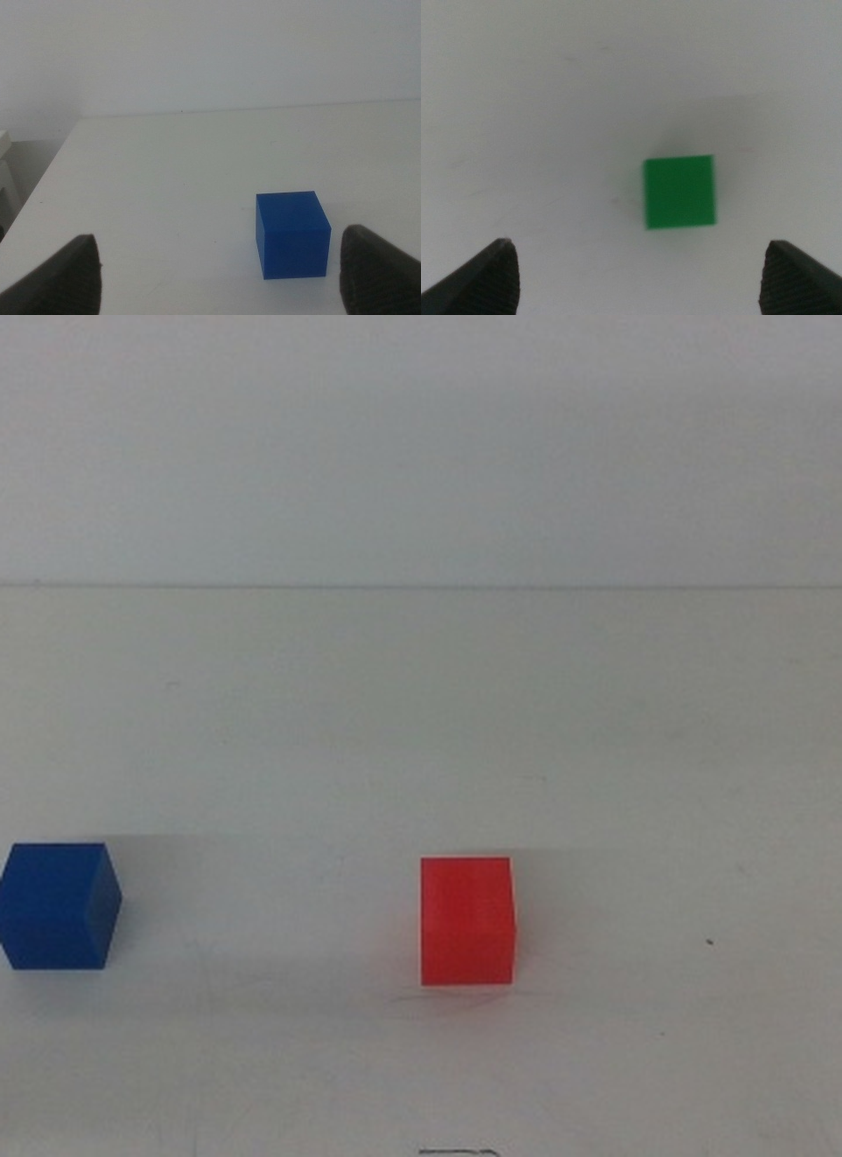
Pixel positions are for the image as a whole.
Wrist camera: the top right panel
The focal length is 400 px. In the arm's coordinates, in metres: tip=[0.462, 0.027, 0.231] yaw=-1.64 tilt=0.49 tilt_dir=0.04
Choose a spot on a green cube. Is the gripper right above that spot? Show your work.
Green cube: pixel (679, 192)
Where the gripper would land: (642, 234)
Error right in the image ≈ 0.029 m
Error up in the image ≈ 0.033 m
Image right, in the arm's axes = (cos(yaw), sin(yaw)) = (cos(-1.64), sin(-1.64)) = (-0.069, -0.998)
Image up, in the arm's axes = (-sin(yaw), cos(yaw)) = (0.998, -0.069)
Move = error right * image right + error up * image up = 0.029 * (-0.069, -0.998) + 0.033 * (0.998, -0.069) = (0.031, -0.031) m
Goal = tip + move = (0.462, 0.027) + (0.031, -0.031) = (0.493, -0.004) m
Length of the move = sqrt(0.031^2 + (-0.031)^2) = 0.044 m
Lined up (within 0.02 m)? 0.044 >= 0.02, so no
